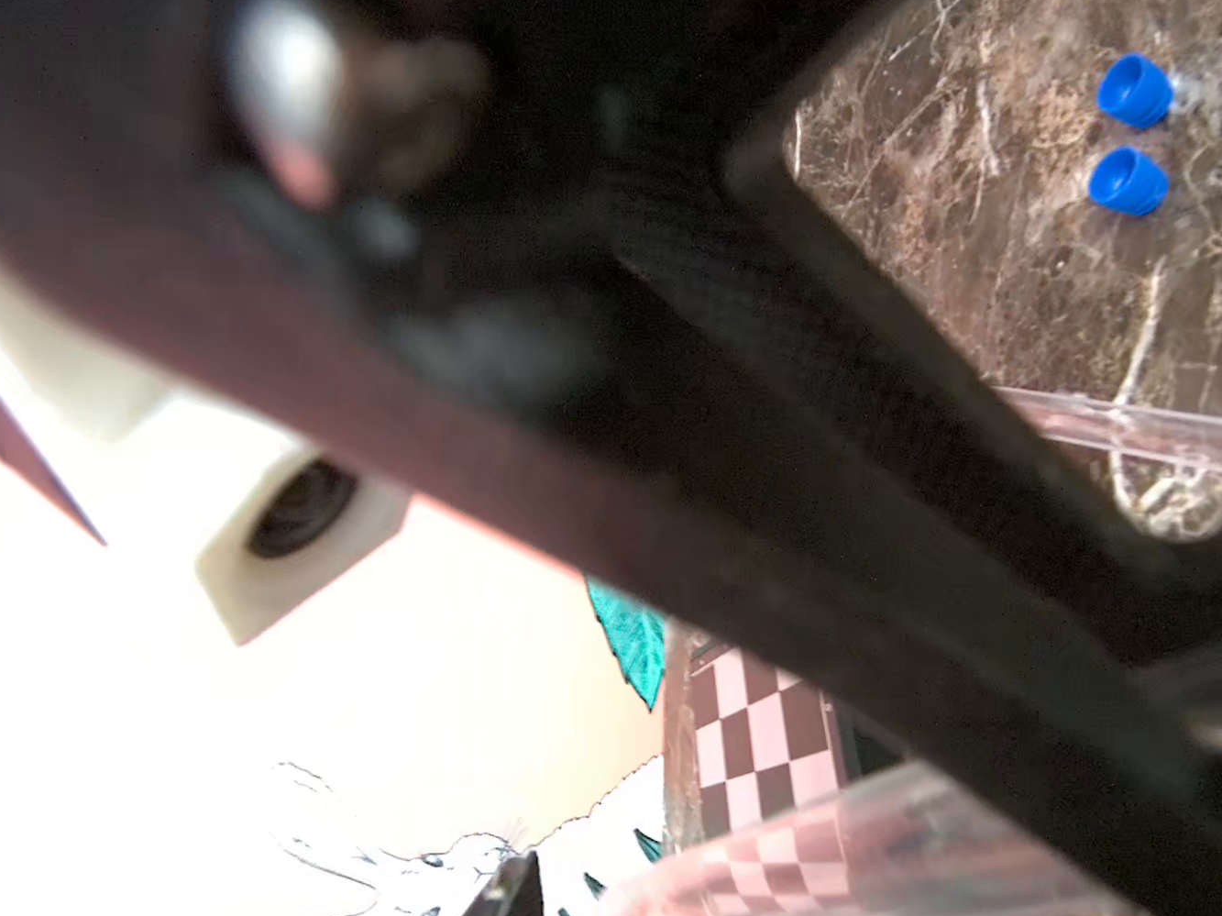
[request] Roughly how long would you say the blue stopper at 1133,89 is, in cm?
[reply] Roughly 2.2 centimetres.
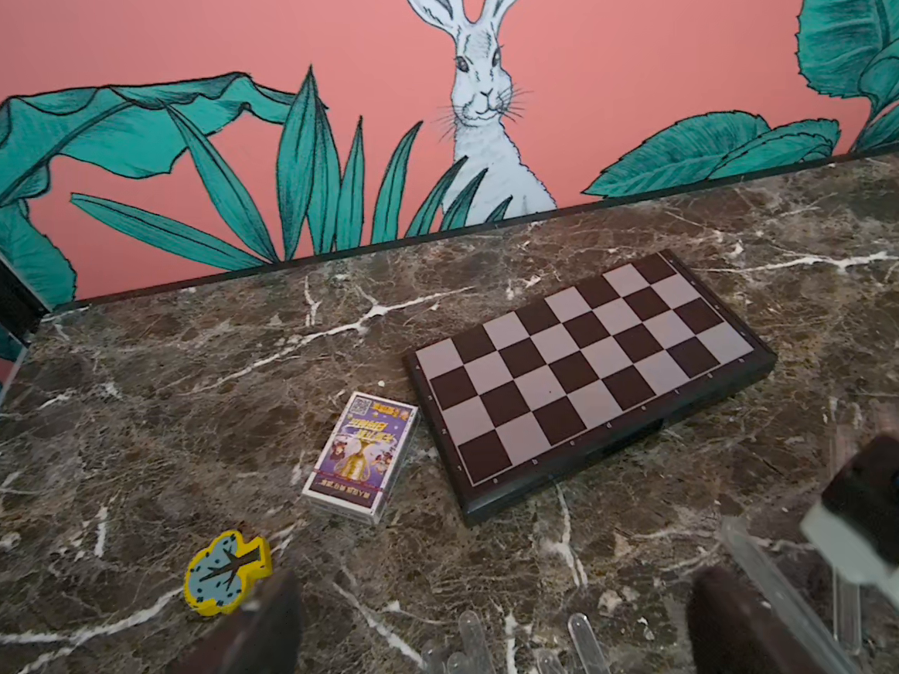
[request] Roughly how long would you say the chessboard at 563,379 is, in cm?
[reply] Roughly 27.6 centimetres.
